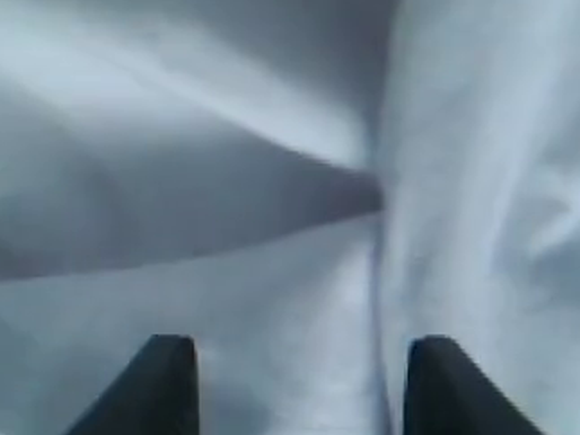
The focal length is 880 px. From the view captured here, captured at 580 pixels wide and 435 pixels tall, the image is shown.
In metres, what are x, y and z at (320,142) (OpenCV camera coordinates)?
(0.006, -0.015, 0.172)

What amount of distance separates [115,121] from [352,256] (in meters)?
0.055

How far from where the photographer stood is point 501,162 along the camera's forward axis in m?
0.177

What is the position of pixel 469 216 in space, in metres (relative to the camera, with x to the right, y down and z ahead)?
(0.037, 0.000, 0.180)

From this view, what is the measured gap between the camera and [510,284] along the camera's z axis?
0.623ft

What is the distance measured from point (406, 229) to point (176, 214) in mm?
47

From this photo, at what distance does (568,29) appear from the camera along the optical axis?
170mm

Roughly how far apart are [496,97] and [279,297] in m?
0.060

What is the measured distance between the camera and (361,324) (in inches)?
7.37

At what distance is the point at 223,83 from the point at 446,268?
0.060m

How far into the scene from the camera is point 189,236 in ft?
0.607

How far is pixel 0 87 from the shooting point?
0.169 metres

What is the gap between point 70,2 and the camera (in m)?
0.154

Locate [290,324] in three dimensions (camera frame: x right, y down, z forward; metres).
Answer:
(0.000, 0.022, 0.185)

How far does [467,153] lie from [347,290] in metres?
0.038

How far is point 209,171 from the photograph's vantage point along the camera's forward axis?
18.0 centimetres

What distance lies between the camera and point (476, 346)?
19.0cm
